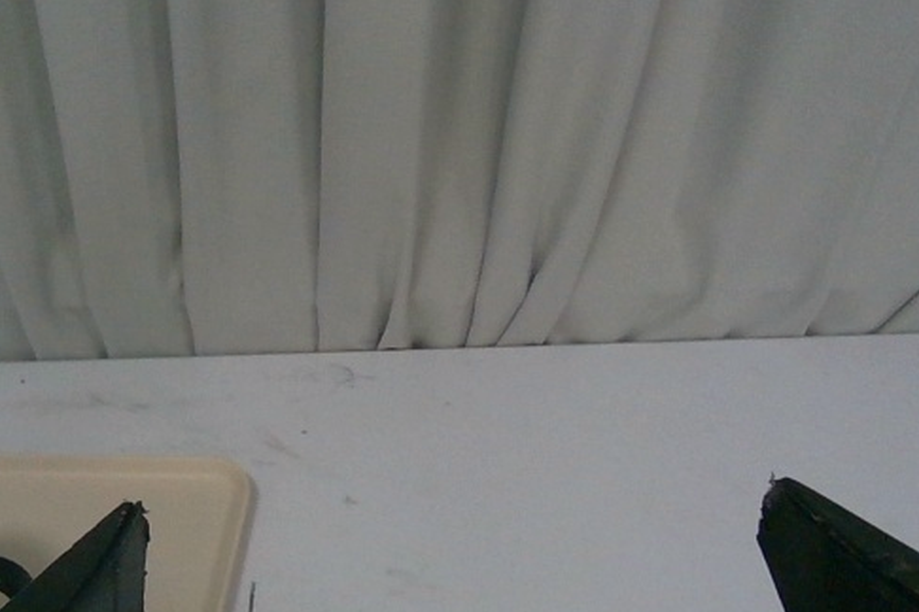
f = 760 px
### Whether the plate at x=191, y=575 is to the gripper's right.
No.

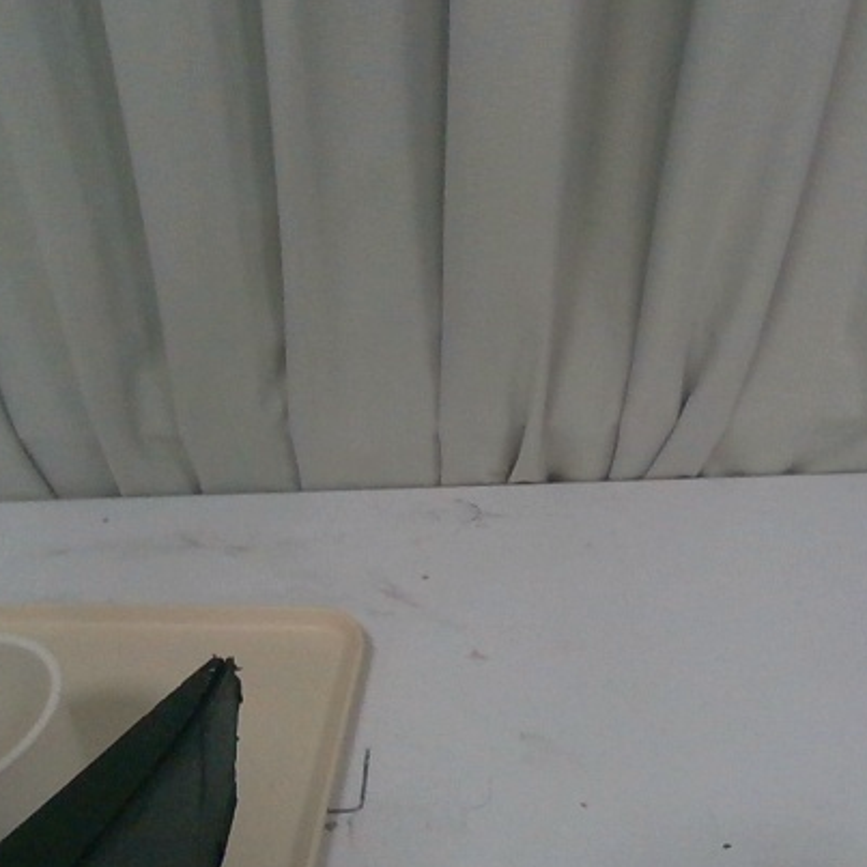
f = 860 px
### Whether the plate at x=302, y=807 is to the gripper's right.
No.

